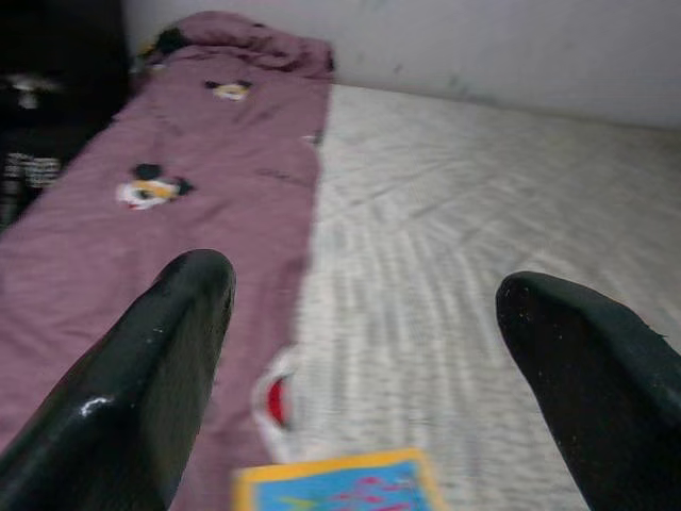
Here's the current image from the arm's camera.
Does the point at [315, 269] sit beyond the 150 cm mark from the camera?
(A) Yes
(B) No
(B) No

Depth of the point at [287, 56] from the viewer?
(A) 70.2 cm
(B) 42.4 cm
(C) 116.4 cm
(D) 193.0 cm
(C) 116.4 cm

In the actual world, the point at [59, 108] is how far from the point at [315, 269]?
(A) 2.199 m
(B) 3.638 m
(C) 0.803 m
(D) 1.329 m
(C) 0.803 m

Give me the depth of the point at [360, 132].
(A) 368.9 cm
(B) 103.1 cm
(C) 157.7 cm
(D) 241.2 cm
(B) 103.1 cm

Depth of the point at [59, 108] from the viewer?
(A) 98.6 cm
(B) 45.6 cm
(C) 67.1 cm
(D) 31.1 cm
(A) 98.6 cm

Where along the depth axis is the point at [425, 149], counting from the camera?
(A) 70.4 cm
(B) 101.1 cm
(B) 101.1 cm

